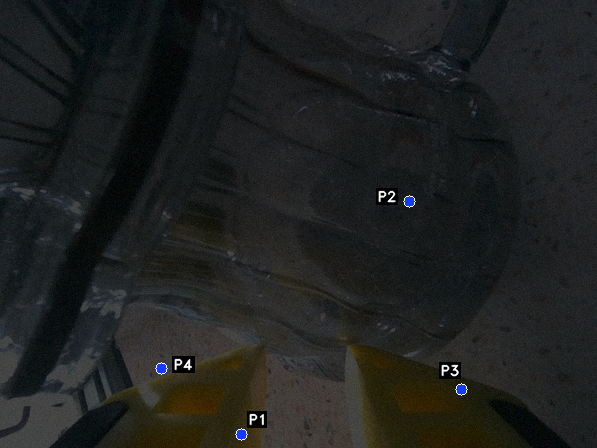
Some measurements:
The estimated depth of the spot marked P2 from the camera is 9 cm.
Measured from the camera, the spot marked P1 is 6 cm away.
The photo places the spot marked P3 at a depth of 7 cm.
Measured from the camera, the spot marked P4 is 22 cm away.
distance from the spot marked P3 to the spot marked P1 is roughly 4 cm
